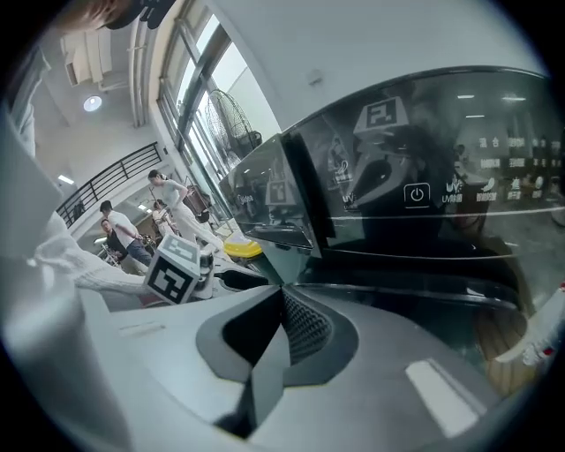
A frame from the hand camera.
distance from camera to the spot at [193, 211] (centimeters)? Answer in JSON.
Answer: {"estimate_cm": 322.3}
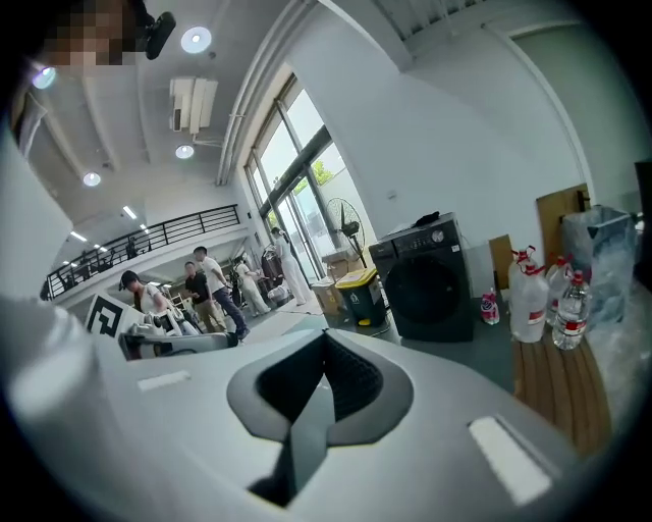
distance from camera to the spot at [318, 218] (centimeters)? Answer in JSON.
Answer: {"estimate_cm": 301.0}
